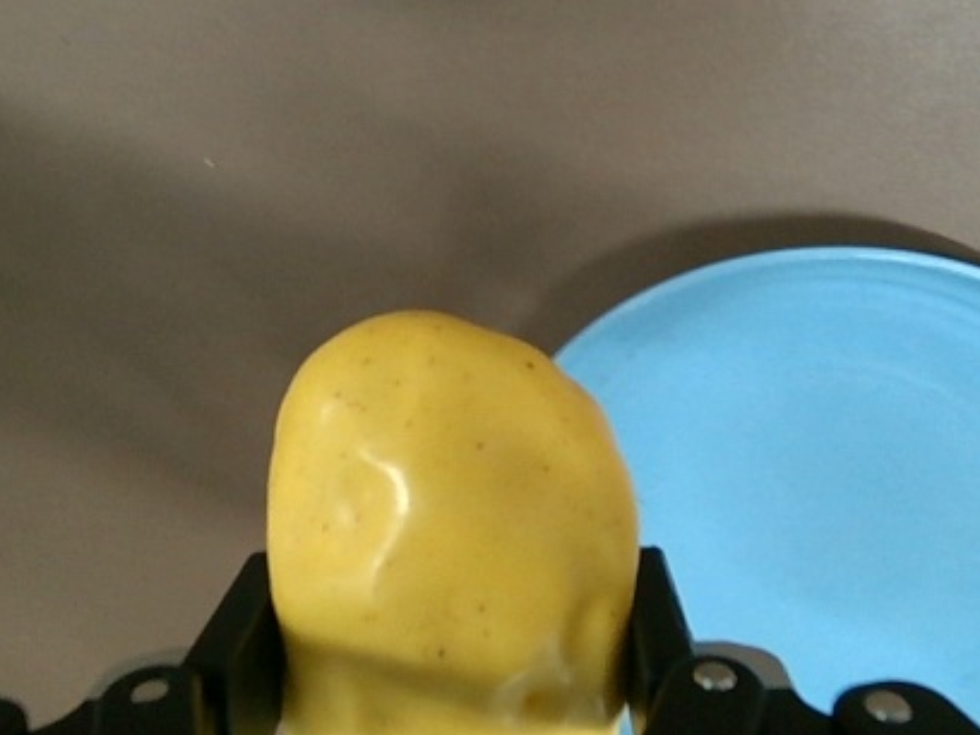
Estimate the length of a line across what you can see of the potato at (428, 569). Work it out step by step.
True span ~ 5.0 cm
Edge pixels: (270, 569), (635, 569)
Apparent span = 635 - 270 = 365 px
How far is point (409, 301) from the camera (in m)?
0.279
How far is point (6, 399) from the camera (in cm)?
33.1
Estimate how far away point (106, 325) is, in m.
0.310
